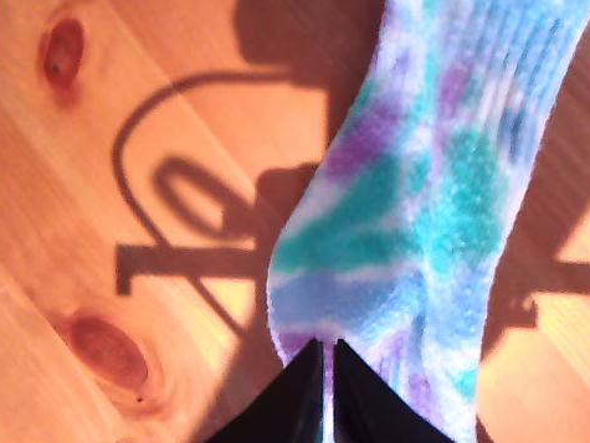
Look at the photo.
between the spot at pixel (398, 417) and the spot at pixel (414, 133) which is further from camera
The spot at pixel (414, 133)
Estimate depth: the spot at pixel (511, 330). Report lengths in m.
0.188 meters
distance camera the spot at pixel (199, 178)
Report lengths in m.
0.203 meters
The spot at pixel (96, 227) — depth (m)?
0.211 meters
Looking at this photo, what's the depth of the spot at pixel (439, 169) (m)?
0.150 meters
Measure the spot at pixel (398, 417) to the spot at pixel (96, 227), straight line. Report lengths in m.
0.152 meters
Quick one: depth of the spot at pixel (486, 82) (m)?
0.142 meters
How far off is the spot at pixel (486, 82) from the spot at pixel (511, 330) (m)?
0.089 meters
